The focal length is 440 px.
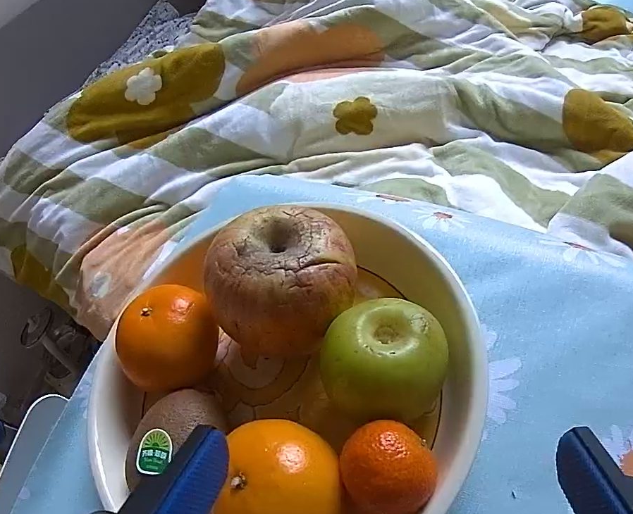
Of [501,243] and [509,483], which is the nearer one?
[509,483]

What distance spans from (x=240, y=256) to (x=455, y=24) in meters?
0.71

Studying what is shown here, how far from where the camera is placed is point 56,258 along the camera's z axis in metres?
0.70

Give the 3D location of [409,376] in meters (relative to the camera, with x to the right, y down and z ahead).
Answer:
(0.033, 0.042, 0.146)

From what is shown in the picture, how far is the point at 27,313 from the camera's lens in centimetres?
102.4

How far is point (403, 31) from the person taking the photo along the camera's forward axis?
692mm

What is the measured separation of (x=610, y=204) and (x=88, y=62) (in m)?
1.25

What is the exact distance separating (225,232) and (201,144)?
1.752 ft

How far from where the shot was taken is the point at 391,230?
0.679 feet

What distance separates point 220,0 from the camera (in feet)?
2.84

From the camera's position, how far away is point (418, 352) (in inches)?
5.87

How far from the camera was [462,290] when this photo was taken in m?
0.17

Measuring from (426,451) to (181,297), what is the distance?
0.14 m

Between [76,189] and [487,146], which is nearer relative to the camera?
[487,146]

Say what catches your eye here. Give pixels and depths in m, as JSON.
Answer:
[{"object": "mandarin", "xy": [388, 467], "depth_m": 0.128}, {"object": "flowered quilt", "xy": [457, 116], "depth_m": 0.565}]

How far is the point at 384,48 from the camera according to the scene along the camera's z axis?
28.04 inches

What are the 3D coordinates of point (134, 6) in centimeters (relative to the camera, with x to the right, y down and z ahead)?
(-57.8, -77.0, 107.8)

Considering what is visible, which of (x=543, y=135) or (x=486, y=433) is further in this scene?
(x=543, y=135)
